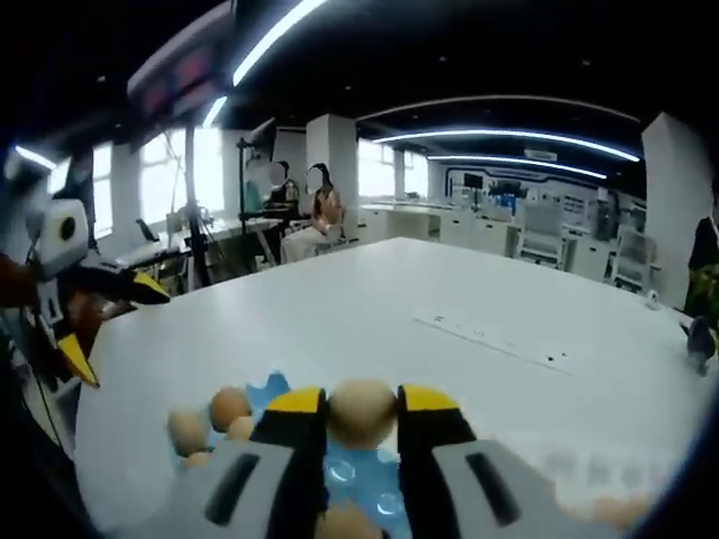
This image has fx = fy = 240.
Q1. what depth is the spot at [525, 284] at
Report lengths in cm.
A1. 51.0

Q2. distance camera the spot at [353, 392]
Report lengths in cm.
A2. 10.5

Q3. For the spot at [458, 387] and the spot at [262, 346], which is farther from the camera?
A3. spot at [262, 346]

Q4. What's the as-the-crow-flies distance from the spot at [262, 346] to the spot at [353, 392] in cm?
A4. 25.1

